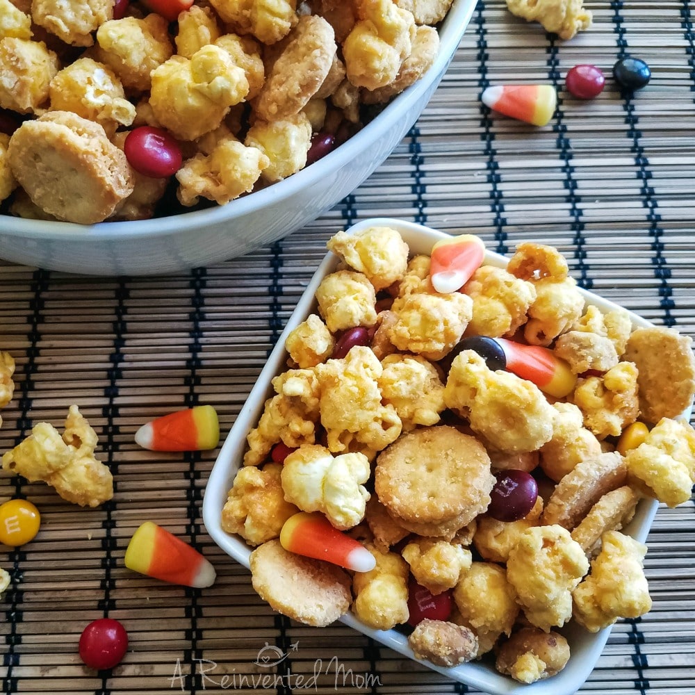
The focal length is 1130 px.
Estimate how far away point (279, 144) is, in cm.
26.7
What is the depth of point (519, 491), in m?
0.271
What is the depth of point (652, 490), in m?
0.270
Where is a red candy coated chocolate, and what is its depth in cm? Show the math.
Pixel: (512, 495)
Opposite edges: (497, 520), (525, 471)
Apparent size = sqrt((525 - 497)^2 + (520 - 471)^2) = 56 px
Actual size: about 1.4 cm
Depth = focal length * actual size / apparent size = 1130 * 1.4 / 56 = 28.2 cm
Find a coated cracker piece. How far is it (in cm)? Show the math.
Pixel: (70, 167)
Opposite edges: (16, 131), (120, 201)
Apparent size = sqrt((120 - 16)^2 + (201 - 131)^2) = 125 px
Actual size: about 2.8 cm
Depth = focal length * actual size / apparent size = 1130 * 2.8 / 125 = 25.3 cm
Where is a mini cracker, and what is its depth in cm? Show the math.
Pixel: (434, 478)
Opposite edges: (374, 481), (493, 475)
Apparent size = sqrt((493 - 374)^2 + (481 - 475)^2) = 119 px
Actual size: about 2.8 cm
Depth = focal length * actual size / apparent size = 1130 * 2.8 / 119 = 26.6 cm
